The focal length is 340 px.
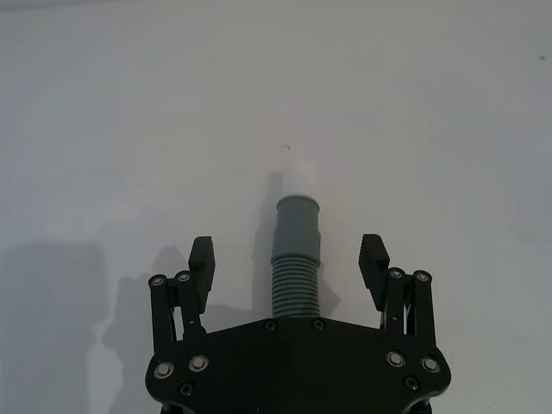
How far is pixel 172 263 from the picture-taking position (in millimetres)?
207

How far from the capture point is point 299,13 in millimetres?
350

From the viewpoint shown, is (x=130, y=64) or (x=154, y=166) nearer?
(x=154, y=166)

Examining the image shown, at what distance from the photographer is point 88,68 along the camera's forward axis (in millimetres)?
292

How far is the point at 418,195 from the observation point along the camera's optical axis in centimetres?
23.9

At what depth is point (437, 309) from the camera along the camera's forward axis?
199mm

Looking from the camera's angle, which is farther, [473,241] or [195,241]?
[473,241]

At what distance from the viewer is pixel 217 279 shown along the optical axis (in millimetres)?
204

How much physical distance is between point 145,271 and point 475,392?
0.194 metres

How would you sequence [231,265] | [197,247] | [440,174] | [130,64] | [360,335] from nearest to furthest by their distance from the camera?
[360,335] < [197,247] < [231,265] < [440,174] < [130,64]

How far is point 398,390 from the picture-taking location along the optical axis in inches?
3.96

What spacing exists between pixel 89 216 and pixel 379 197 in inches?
7.64

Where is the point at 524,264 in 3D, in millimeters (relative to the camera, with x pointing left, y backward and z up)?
(-159, -214, -36)

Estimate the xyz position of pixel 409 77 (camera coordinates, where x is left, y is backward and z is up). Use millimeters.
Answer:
(-121, -304, 118)

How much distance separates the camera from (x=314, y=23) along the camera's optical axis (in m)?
0.342

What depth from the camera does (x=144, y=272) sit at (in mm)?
203

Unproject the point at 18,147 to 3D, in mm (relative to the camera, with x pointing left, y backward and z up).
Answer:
(184, -240, 43)

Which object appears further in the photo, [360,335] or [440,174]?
[440,174]

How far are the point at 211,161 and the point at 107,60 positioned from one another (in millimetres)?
151

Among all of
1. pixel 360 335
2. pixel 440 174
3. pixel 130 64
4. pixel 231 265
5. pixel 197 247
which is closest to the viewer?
pixel 360 335

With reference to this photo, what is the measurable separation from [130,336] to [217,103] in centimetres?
18.4

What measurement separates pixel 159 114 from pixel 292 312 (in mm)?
193

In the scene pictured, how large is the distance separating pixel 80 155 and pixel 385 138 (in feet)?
0.749
